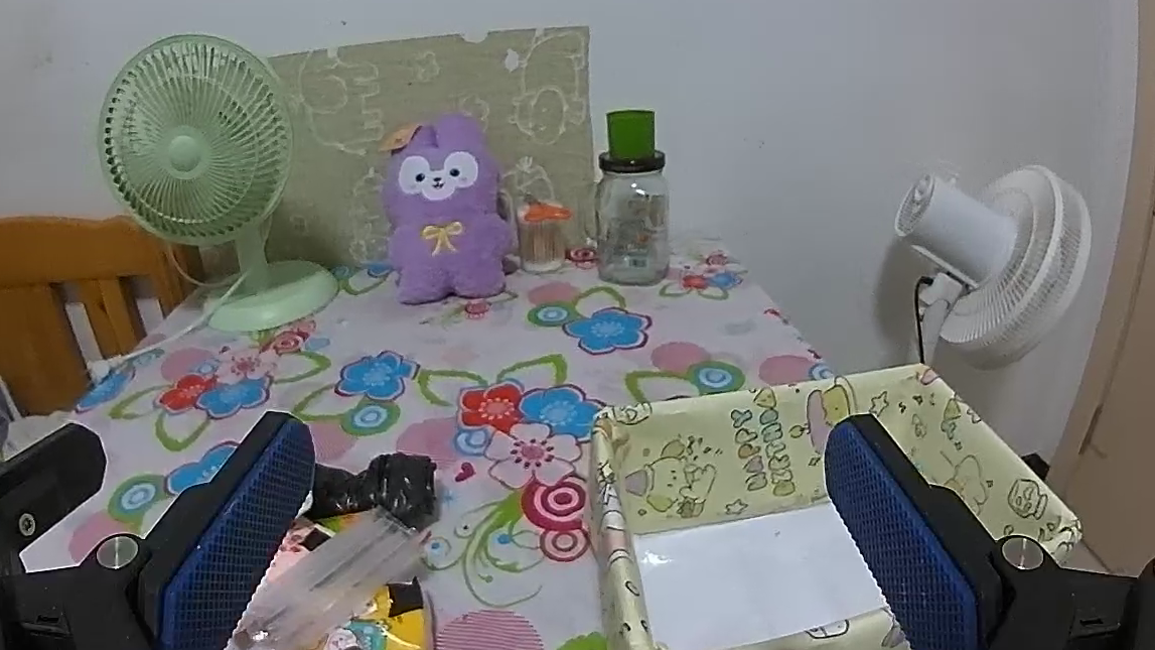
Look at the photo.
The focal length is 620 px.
the purple plush toy seen at (452,240) measured width: 12.5 centimeters.
